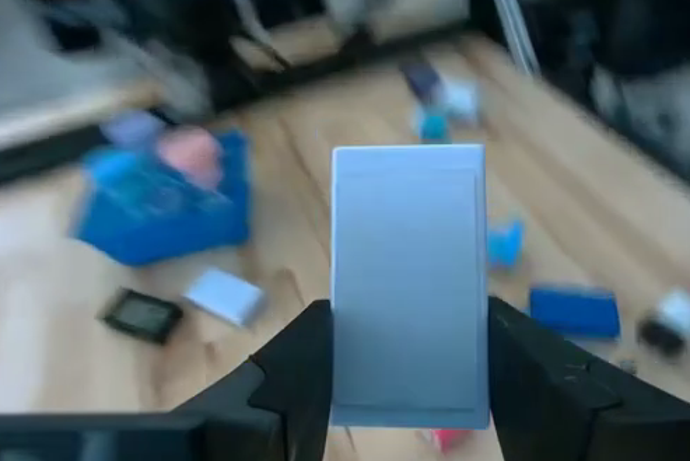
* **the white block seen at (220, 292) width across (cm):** 3.5
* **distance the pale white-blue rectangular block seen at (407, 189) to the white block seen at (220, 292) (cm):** 31.6
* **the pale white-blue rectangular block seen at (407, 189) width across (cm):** 3.4
